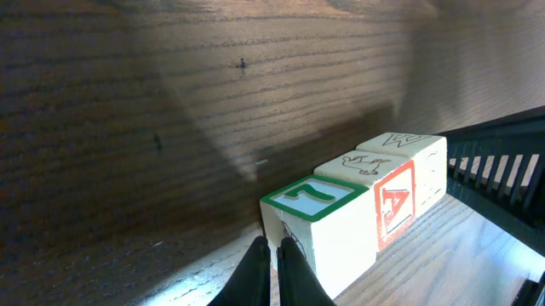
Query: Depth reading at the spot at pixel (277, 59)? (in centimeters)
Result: 11 cm
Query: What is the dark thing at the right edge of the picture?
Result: It's a black slatted part with narrow openings, probably one of the gripper's fingers.
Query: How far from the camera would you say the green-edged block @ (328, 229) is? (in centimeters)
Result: 9 cm
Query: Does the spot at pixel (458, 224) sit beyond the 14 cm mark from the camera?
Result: yes
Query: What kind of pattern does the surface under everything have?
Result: Streaky wood grain
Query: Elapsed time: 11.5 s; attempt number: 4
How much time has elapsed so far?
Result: 11.5 s
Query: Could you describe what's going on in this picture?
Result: Pale blocks with pictures and coloured borders sit in a row on a dark wood-grain surface. Dark gripper parts reach in from the bottom and right edges, with a slatted piece at the right end of the row. Soft shadows and a lighter patch fall across the surface.
